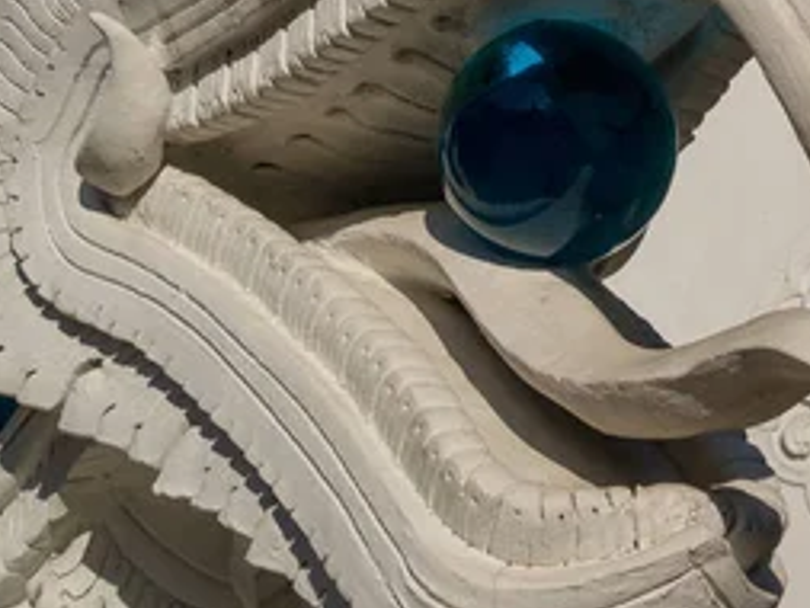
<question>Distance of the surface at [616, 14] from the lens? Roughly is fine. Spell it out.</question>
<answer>two hundred one centimetres</answer>
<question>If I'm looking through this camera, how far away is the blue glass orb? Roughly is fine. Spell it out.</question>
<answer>one hundred ninety-seven centimetres</answer>
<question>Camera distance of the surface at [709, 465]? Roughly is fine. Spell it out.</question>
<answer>one hundred ninety-four centimetres</answer>
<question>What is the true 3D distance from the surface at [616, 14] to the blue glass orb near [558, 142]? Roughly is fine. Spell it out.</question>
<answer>twelve centimetres</answer>
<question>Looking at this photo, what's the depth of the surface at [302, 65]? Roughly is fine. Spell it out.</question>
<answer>two hundred eight centimetres</answer>
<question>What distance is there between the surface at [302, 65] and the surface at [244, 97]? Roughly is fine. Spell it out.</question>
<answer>eight centimetres</answer>
